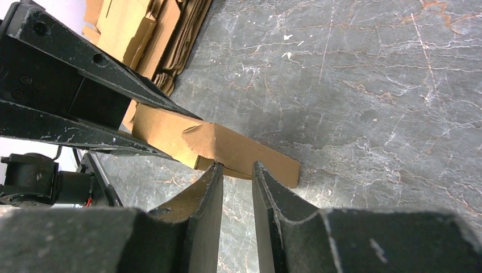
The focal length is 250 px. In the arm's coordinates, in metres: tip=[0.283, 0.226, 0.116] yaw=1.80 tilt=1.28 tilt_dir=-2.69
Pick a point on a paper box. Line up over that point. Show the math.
Paper box: at (198, 141)
Where the gripper would land: (306, 184)
Error right in the picture ≈ -0.011 m
Error up in the picture ≈ 0.011 m
Picture right, in the arm's axes = (cos(yaw), sin(yaw)) = (cos(1.80), sin(1.80)) = (-0.227, 0.974)
Picture up, in the arm's axes = (-sin(yaw), cos(yaw)) = (-0.974, -0.227)
Move = error right * picture right + error up * picture up = -0.011 * (-0.227, 0.974) + 0.011 * (-0.974, -0.227) = (-0.008, -0.013) m
New position = tip + move = (0.283, 0.226) + (-0.008, -0.013) = (0.275, 0.213) m
Distance to move = sqrt((-0.008)^2 + (-0.013)^2) = 0.015 m
Lined up to begin with (within 0.02 m)? 0.015 < 0.02, so yes
